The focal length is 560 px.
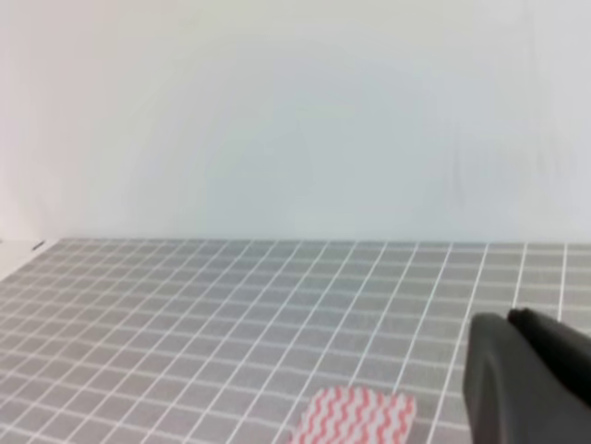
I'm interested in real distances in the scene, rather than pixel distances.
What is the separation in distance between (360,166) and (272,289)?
0.19m

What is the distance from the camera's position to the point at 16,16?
74.2 centimetres

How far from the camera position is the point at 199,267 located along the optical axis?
2.569 ft

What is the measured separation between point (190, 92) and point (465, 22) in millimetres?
339

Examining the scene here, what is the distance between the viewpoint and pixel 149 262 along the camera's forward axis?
0.83 metres

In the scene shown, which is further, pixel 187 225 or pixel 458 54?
pixel 187 225

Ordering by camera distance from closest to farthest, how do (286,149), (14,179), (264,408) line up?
(264,408) → (286,149) → (14,179)

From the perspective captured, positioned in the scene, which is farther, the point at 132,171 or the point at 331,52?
the point at 132,171

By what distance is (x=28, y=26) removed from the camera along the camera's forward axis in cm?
74.5

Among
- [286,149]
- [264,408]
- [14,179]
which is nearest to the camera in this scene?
[264,408]

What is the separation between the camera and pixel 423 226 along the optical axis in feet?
2.29

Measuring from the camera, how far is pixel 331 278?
0.69m

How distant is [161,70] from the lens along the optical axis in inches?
27.92

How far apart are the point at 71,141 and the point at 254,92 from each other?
1.061 feet

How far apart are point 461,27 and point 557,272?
0.895 feet

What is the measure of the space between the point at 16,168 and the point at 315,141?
1.722ft

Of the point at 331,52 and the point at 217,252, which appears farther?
the point at 217,252

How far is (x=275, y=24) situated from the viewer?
0.62 m

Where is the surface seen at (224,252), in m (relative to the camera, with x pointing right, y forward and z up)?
(-0.086, 0.800, -0.021)

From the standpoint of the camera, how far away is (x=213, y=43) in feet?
2.16

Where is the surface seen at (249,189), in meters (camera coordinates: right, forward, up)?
(-0.048, 0.766, 0.067)

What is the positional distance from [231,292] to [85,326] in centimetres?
19.5

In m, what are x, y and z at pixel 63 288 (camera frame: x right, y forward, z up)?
(-0.325, 0.829, -0.073)
